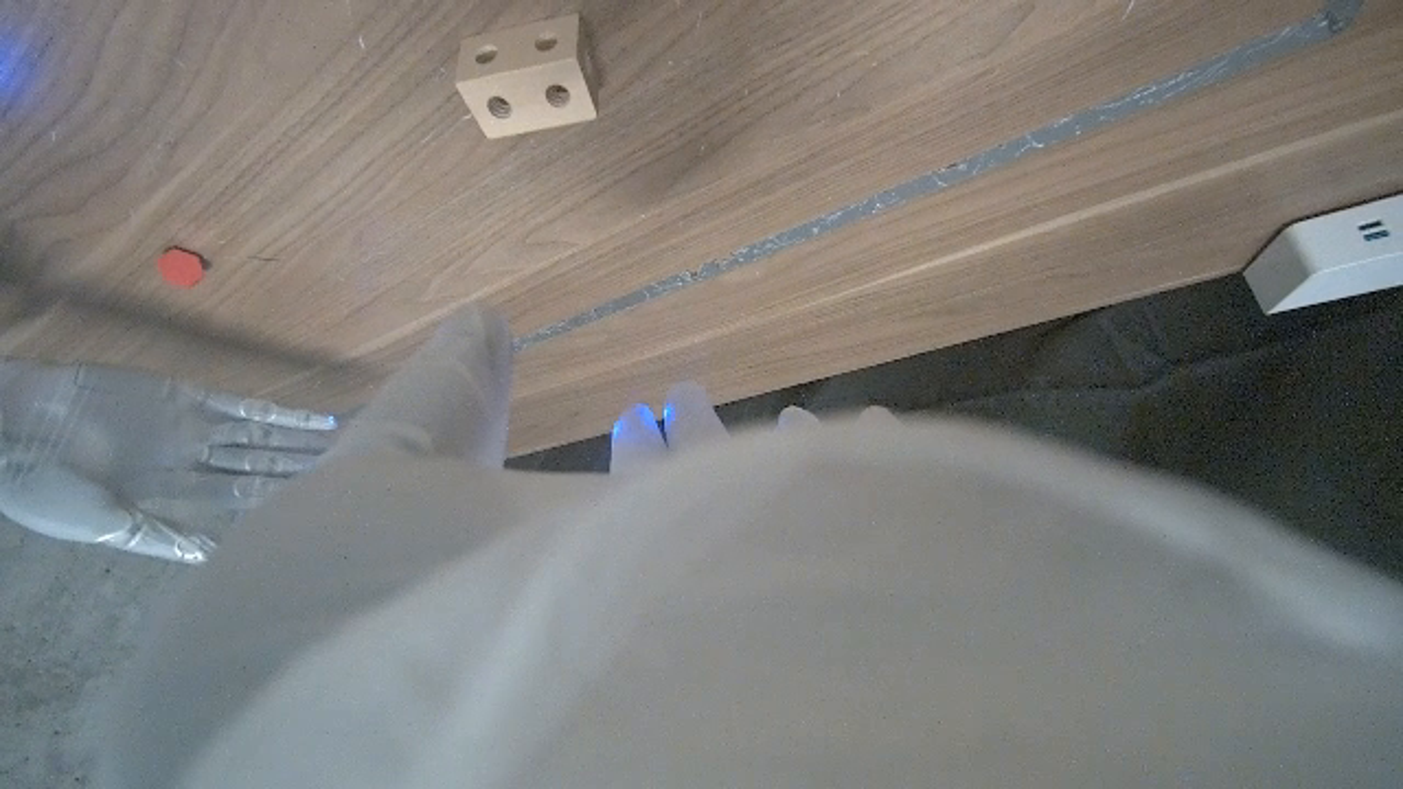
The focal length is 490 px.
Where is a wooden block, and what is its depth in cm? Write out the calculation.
Position in the image: (522, 64)
Endpoints: (461, 93), (587, 65)
Span in the image = √((587 − 461)² + (93 − 65)²) = 129 px
Physical span ≈ 6.3 cm
Depth = focal length × physical span ÷ span in the image = 490 × 6.3 ÷ 129 = 23.9 cm
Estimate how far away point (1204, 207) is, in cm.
37.5
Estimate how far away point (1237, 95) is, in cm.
29.0
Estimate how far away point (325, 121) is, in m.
0.27
